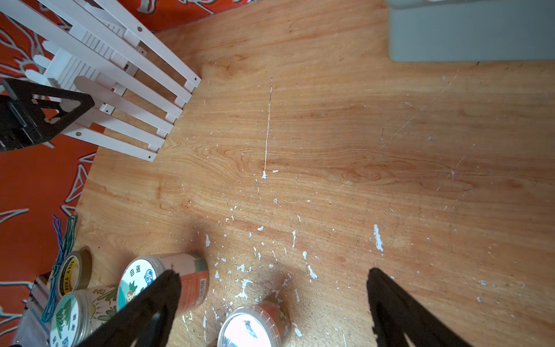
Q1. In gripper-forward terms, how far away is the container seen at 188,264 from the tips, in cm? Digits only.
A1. 13.5

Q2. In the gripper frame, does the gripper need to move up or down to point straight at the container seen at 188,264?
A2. down

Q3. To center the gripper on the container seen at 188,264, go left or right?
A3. left

